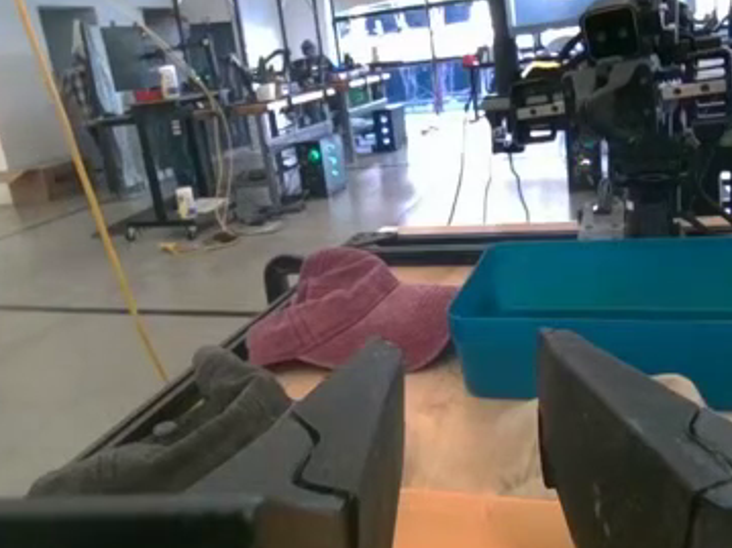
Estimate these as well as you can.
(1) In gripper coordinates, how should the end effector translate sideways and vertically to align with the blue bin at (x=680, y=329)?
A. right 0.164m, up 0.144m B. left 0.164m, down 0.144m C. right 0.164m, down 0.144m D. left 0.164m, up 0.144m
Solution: C.
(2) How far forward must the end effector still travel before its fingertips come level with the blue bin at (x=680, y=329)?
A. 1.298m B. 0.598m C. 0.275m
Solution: C.
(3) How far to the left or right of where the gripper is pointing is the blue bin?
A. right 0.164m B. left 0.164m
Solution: A.
